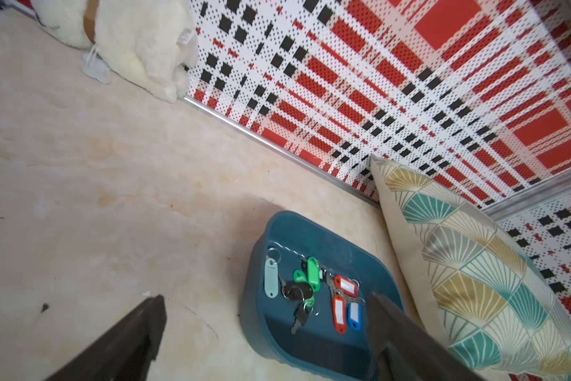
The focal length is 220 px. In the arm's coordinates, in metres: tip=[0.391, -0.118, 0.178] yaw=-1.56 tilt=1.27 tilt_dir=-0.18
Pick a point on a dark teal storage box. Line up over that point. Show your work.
Dark teal storage box: pixel (330, 354)
Where the gripper would land: (167, 357)
Error right in the image ≈ 0.209 m
Error up in the image ≈ 0.015 m
Image right, in the arm's axes = (cos(yaw), sin(yaw)) = (cos(-1.56), sin(-1.56)) = (0.011, -1.000)
Image up, in the arm's axes = (-sin(yaw), cos(yaw)) = (1.000, 0.011)
Move = error right * image right + error up * image up = 0.209 * (0.011, -1.000) + 0.015 * (1.000, 0.011) = (0.017, -0.209) m
Goal = tip + move = (0.391, -0.118) + (0.017, -0.209) = (0.408, -0.327) m
Distance to move = sqrt(0.017^2 + (-0.209)^2) = 0.210 m
Lined up before the move (within 0.02 m)? 0.210 >= 0.02, so no
